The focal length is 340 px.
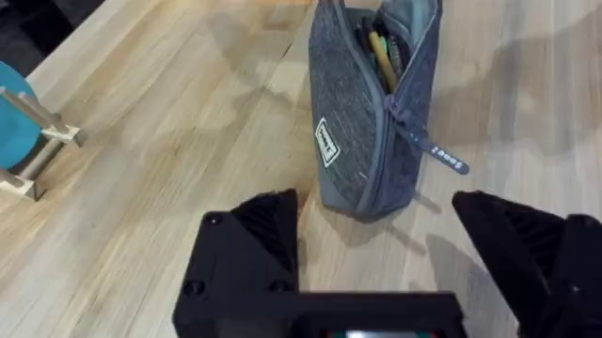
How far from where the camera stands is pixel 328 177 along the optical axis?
27.7 centimetres

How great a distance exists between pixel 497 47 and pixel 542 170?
15.8 centimetres

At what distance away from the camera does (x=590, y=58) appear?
35.1 centimetres

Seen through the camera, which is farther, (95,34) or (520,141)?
(95,34)

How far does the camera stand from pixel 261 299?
0.371 feet

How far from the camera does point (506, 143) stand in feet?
1.017

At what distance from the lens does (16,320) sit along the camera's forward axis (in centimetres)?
27.6

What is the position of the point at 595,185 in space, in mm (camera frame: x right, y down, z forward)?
(243, 11, 279)

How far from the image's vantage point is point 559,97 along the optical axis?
1.081 feet

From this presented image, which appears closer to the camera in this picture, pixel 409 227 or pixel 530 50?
pixel 409 227

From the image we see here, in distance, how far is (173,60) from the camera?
1.394 feet

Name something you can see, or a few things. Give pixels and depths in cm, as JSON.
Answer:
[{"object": "bag", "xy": [362, 122], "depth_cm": 24.0}, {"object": "yellow pen", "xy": [380, 56], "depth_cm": 33.0}]

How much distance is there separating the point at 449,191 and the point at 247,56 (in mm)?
272

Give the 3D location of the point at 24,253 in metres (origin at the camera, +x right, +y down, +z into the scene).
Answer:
(-0.245, 0.072, 0.307)

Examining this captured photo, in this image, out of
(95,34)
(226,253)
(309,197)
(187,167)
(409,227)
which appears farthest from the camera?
(95,34)

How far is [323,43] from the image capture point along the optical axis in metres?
0.304

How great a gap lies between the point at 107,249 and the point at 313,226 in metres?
0.181

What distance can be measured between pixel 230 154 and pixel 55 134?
191 mm
